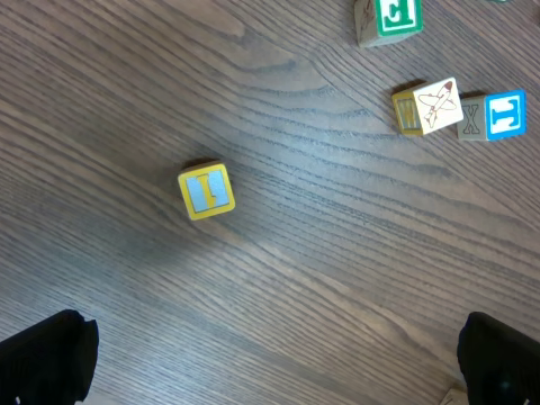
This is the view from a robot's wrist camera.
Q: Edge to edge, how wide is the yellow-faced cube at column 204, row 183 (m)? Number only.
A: 0.029
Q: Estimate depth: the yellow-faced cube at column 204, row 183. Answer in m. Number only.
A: 0.224
